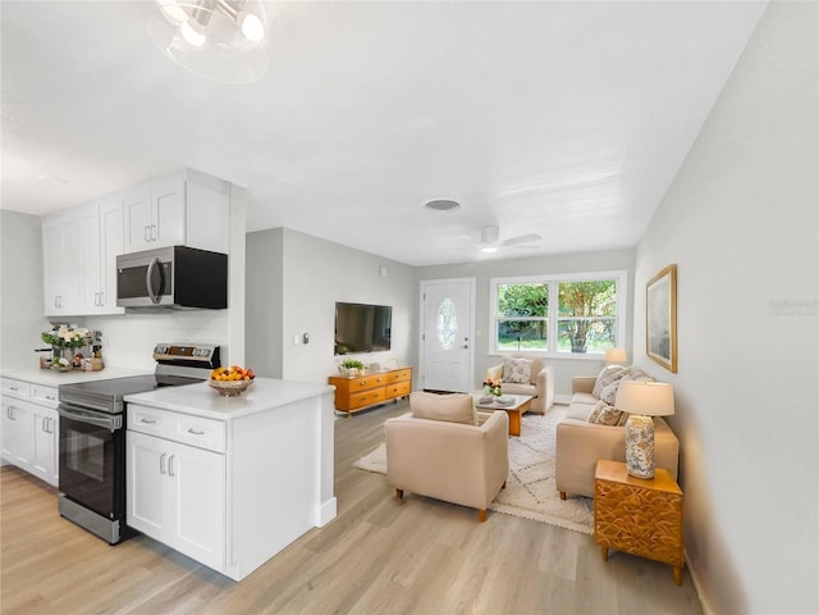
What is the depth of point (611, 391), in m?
3.430
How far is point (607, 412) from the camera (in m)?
2.770
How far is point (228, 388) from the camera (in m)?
2.254
